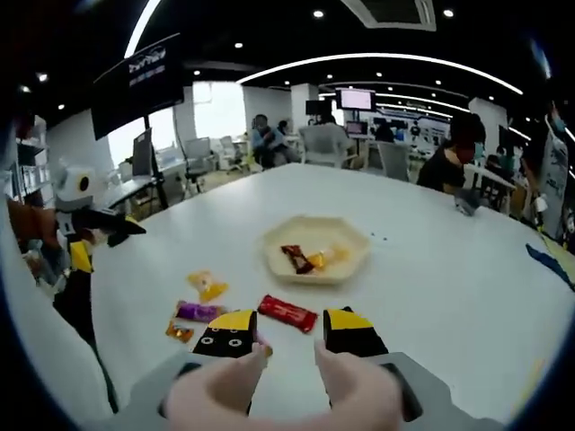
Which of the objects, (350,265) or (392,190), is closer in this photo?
(350,265)

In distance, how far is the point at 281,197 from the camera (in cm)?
66.3

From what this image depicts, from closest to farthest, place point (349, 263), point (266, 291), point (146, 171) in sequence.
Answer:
point (266, 291) < point (349, 263) < point (146, 171)

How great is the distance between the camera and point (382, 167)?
5.154 ft

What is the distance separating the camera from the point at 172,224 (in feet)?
1.71

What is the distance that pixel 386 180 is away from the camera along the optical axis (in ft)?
2.68

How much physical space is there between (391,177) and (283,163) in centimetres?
177.7

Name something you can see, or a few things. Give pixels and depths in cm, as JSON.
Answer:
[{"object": "tray", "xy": [359, 260], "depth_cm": 31.2}, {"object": "red bar", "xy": [287, 312], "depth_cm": 24.5}]

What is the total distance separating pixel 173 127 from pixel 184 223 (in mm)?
4674

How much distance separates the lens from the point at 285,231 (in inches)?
17.00

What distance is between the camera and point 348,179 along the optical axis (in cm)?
84.1

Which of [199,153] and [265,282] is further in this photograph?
[199,153]

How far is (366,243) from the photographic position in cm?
35.4

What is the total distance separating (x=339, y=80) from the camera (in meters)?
4.50

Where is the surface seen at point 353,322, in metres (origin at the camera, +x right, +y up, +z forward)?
(0.034, -0.054, 0.088)

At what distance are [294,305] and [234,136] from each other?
223.59 inches

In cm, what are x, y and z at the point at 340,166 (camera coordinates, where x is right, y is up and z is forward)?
(48.4, 55.1, 177.6)

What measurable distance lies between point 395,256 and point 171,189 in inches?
105.69
